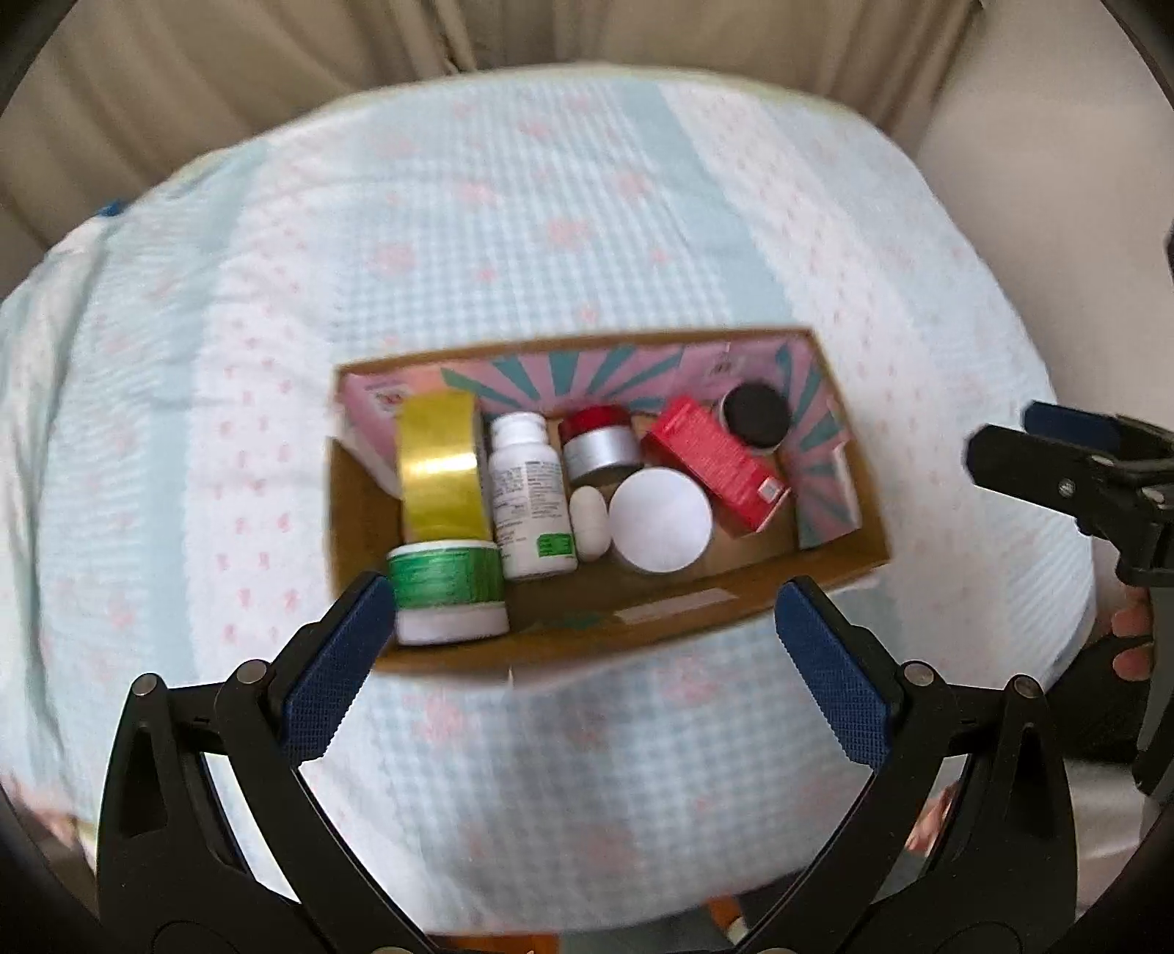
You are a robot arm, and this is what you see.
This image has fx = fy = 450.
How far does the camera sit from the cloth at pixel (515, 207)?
39.0 cm.

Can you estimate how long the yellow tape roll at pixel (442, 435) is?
8.1 cm.

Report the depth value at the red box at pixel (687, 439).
28.8 cm.

